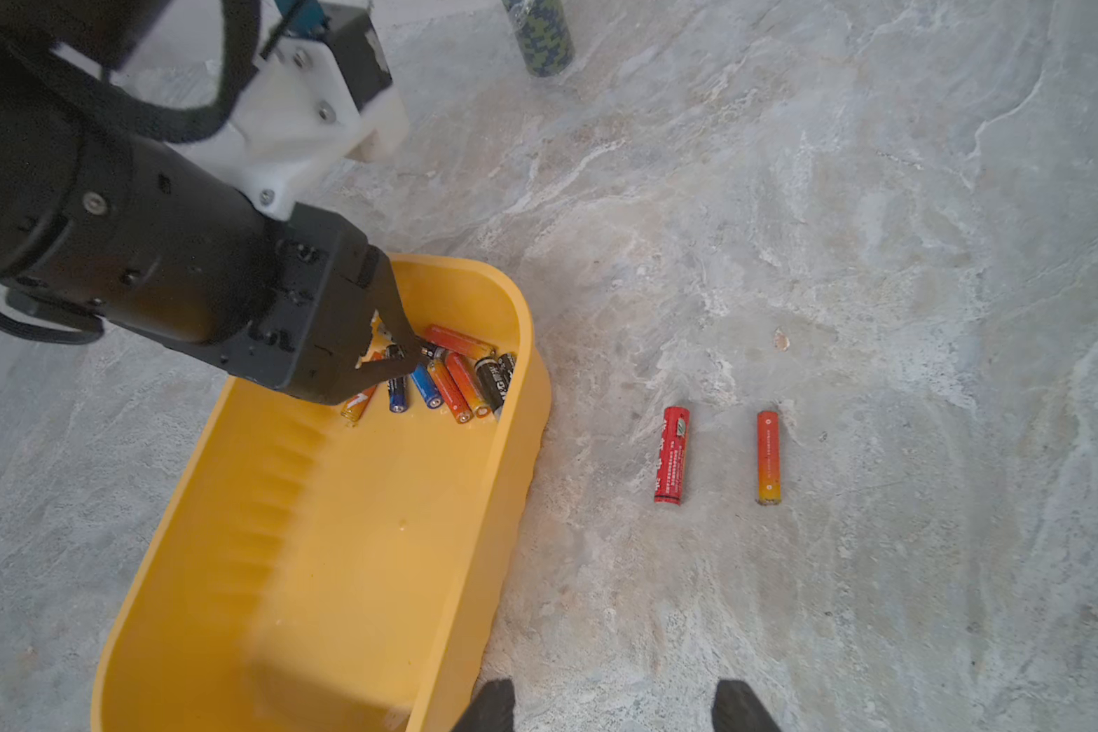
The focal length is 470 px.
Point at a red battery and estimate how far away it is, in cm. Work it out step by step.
Pixel: (677, 416)
Edges: (667, 502), (678, 407)
Apparent span = √((678 − 667)² + (502 − 407)²) = 96 px
Real span ≈ 4.7 cm
Distance from the camera = focal length × real span / apparent span = 470 × 4.7 / 96 = 23.0 cm
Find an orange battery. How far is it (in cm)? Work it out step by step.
Pixel: (770, 463)
Edges: (768, 410), (769, 504)
Apparent span = √((769 − 768)² + (504 − 410)²) = 94 px
Real span ≈ 4.4 cm
Distance from the camera = focal length × real span / apparent span = 470 × 4.4 / 94 = 22.0 cm
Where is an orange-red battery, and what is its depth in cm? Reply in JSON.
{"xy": [453, 398], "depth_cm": 28.3}
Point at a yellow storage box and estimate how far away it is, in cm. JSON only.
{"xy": [293, 649], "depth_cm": 26.6}
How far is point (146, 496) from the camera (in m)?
0.34
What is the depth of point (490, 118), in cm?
37.2
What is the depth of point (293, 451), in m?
0.28
